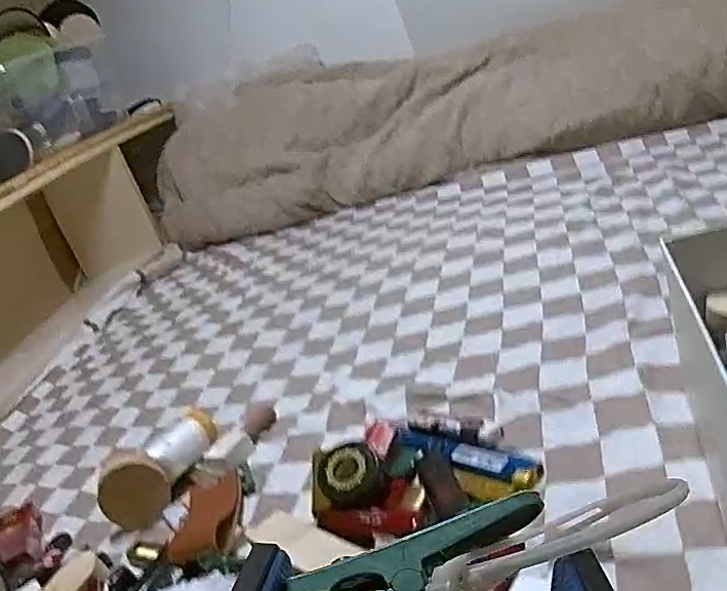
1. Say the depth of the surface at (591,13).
44.3in.
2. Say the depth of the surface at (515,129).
41.9in.
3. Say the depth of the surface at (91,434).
27.8in.
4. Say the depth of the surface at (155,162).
54.9in.
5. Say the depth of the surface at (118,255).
52.9in.
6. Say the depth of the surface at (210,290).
40.6in.
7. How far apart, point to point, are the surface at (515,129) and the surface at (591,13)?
13.4in.
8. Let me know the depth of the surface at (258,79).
50.7in.
